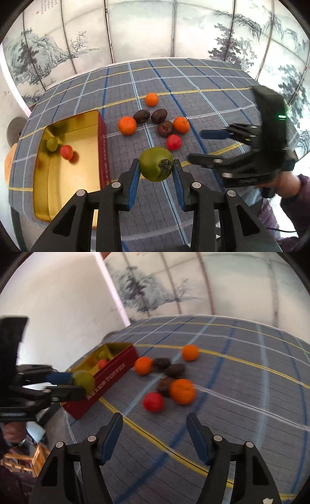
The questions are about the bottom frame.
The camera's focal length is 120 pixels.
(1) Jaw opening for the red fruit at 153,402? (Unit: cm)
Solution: 3.2 cm.
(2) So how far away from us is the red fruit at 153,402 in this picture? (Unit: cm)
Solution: 16.8 cm.
